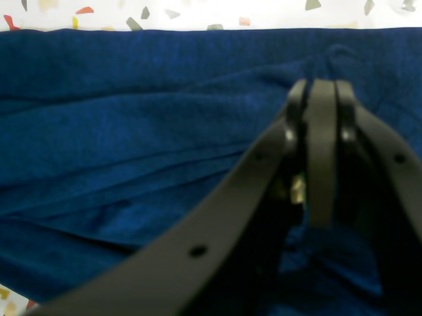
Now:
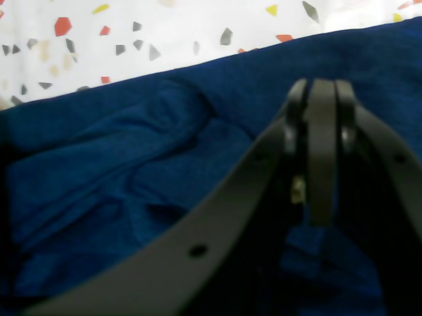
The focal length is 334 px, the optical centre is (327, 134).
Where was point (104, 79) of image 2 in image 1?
[244, 21]
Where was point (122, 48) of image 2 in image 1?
out of view
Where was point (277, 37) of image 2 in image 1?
out of view
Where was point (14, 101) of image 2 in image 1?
[130, 24]
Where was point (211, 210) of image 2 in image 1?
on the gripper
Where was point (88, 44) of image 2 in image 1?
out of view
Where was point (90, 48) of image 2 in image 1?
out of view
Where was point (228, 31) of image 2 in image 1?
out of view
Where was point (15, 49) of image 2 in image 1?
out of view
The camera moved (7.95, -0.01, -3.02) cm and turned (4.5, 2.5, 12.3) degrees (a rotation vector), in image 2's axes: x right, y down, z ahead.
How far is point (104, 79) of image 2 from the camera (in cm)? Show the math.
Match in image 1: (244, 21)
Lens distortion: small
With the camera's turn undone = (244, 21) rotated by (-4.5, -2.5, -12.3) degrees = (211, 70)
Shift in x = 211 − 104 = 107 px
Pixels from centre = 211 − 327 = -116 px
Depth = (focal length × move right − pixels from centre × move ahead) / shift = (334 × 7.95 − (-116) × (-3.02)) / 107 = (2655.3 − 350.32) / 107 = 2304.98 / 107 = 21.5 cm
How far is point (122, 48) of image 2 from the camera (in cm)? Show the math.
Match in image 1: out of view, so can't triangulate
Depth by eye ≈ 20.9 cm
